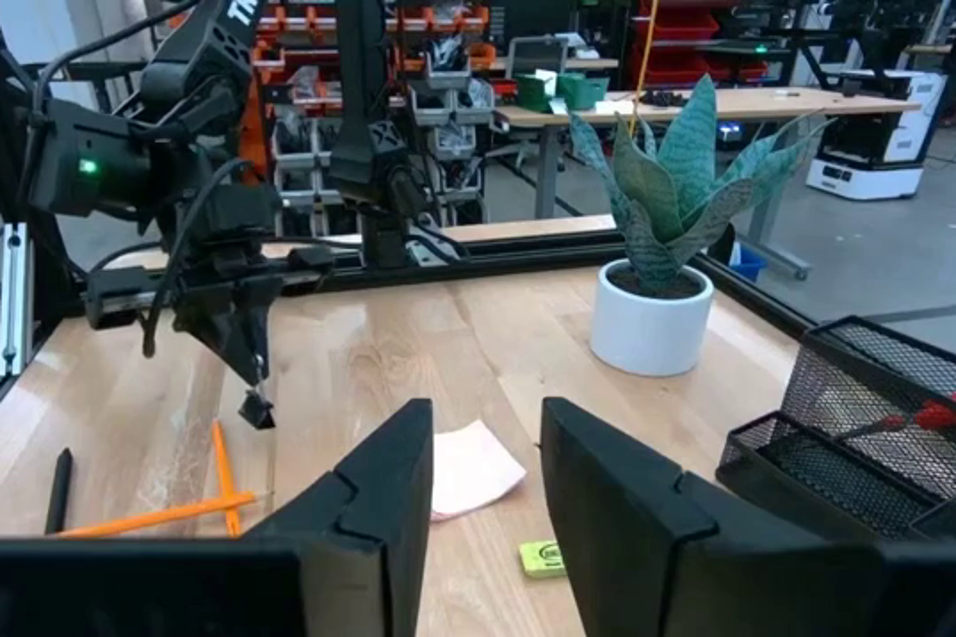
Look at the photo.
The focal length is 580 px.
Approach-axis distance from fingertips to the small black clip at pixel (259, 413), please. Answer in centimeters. Approx. 28.5 cm.
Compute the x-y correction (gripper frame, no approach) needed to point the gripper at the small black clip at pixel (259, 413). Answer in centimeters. Left by 13.9 cm / down by 16.0 cm.
